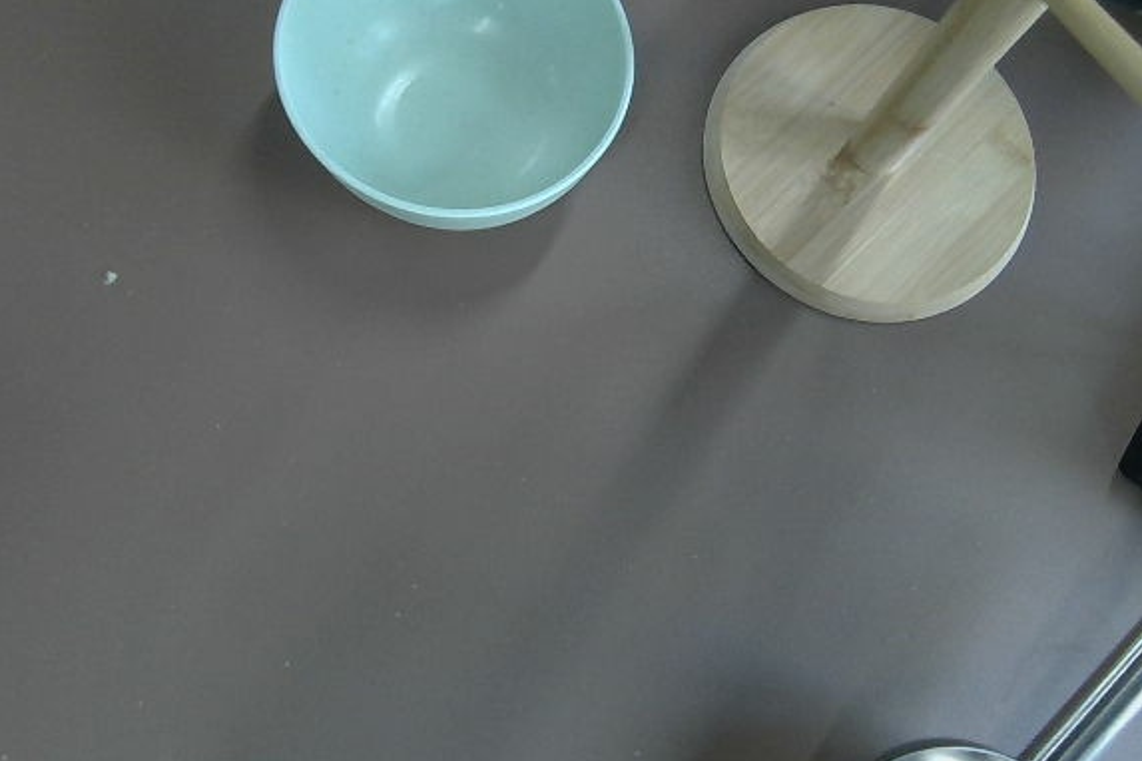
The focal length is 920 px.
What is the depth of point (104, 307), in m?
0.367
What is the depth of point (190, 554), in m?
0.349
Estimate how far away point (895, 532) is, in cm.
37.7
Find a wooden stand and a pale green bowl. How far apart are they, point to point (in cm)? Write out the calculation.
Wooden stand: pixel (869, 158), depth ≈ 39.1 cm
Pale green bowl: pixel (453, 54), depth ≈ 39.4 cm
Offset across the image ≈ 18.3 cm
Depth offset = 39.4 − 39.1 = 0.3 cm
Distance = √(offset across the image² + depth offset²) = √(18.3² + 0.3²) = 18.3 cm
